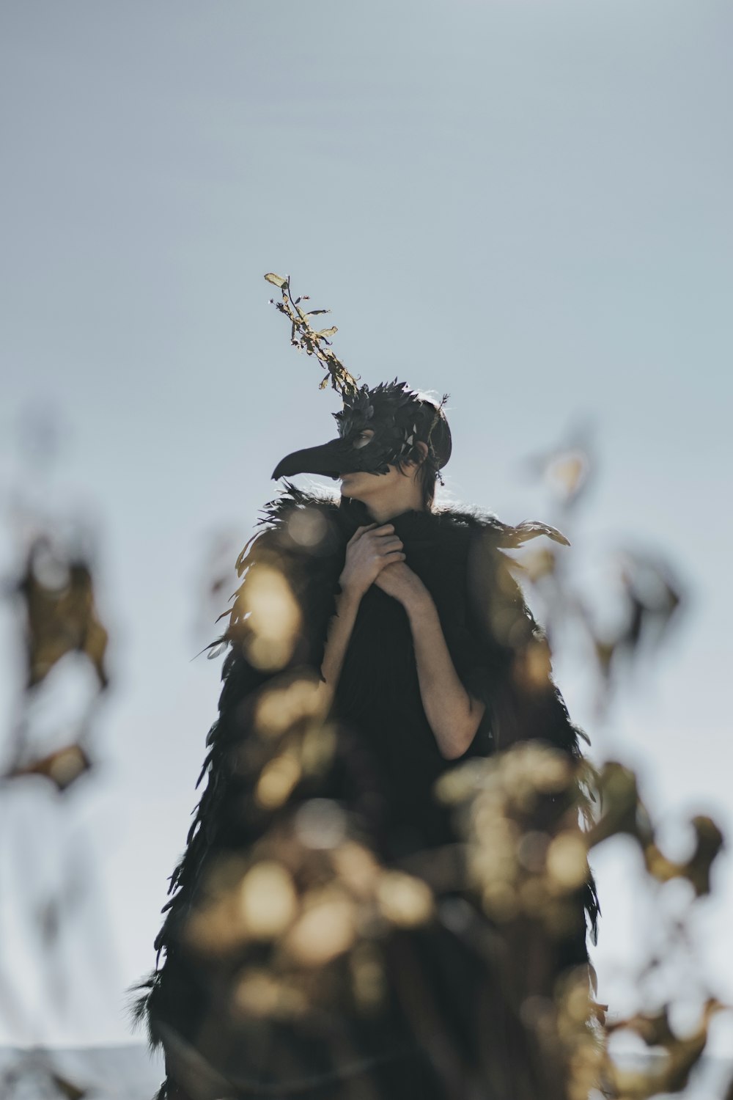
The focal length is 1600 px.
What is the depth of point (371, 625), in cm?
261.6
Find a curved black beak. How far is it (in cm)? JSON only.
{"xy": [318, 461], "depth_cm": 265.0}
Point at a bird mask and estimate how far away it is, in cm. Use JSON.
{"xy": [387, 438], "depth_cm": 267.5}
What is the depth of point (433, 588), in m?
2.590
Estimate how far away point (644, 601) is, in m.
1.317
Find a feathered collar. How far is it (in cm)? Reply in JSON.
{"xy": [404, 521], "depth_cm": 266.6}
